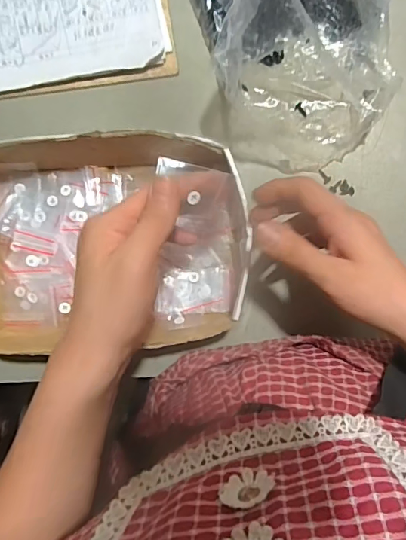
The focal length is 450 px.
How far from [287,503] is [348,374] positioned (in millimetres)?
149

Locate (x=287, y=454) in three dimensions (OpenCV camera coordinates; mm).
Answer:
(50, 98, 243)

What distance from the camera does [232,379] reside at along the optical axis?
362 mm

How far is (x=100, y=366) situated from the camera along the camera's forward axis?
1.003 feet

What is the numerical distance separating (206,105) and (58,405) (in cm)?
29.3

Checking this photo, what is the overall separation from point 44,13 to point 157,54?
0.358 feet

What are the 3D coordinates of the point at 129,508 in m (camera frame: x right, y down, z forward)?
(-0.032, 0.120, 0.249)

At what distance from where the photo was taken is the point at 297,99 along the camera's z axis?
1.386 ft

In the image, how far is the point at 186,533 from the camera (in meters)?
0.212

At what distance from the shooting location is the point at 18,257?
465mm

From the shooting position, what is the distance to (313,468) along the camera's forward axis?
0.230 metres

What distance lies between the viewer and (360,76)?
1.317ft

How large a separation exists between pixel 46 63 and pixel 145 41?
0.094 meters

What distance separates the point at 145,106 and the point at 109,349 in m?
0.254

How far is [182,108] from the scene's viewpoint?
1.447 feet

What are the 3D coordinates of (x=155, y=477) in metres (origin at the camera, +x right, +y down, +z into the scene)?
(-0.020, 0.111, 0.261)

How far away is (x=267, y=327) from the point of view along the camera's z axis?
0.445 metres
